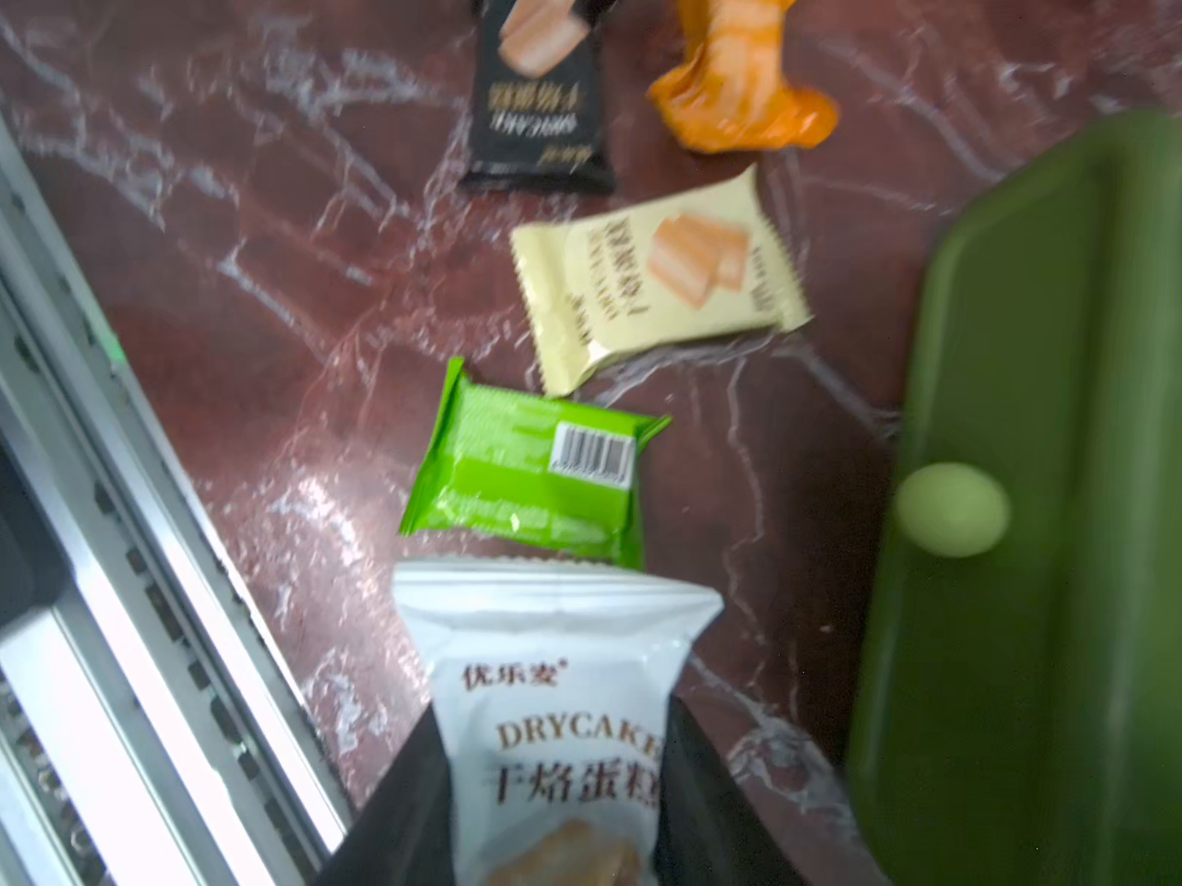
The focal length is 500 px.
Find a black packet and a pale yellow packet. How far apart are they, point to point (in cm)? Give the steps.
Black packet: pixel (538, 118), depth ≈ 16.5 cm
Pale yellow packet: pixel (676, 269), depth ≈ 16.2 cm
Offset across the image ≈ 6.6 cm
Depth offset = 16.5 - 16.2 = 0.3 cm
Total distance = sqrt(offset across the image^2 + depth offset^2) = sqrt(6.6^2 + 0.3^2) = 6.6 cm
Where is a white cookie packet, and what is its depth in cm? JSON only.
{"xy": [552, 647], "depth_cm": 7.8}
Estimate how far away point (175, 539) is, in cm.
17.6
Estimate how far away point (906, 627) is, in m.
0.155
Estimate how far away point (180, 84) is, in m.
0.175
